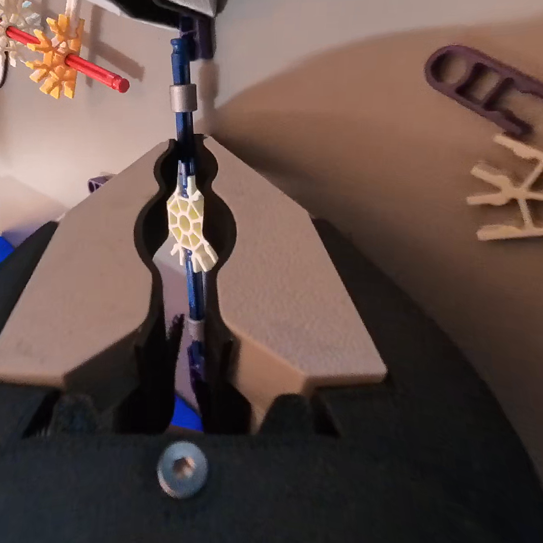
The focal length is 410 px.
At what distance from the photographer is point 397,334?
0.079 metres

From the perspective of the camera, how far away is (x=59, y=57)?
5.94 inches

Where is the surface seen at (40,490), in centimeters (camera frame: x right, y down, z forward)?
(-2.7, 2.5, 4.9)

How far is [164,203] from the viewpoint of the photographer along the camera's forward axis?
10.1 cm

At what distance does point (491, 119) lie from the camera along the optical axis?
0.290ft

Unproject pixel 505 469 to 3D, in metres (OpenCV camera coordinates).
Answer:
(0.028, 0.023, 0.067)

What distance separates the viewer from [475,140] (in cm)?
9.7

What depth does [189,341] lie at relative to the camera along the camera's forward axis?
0.191 m

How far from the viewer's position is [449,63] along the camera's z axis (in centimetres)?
9.3

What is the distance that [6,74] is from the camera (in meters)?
0.227

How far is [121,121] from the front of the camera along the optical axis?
16.8 centimetres
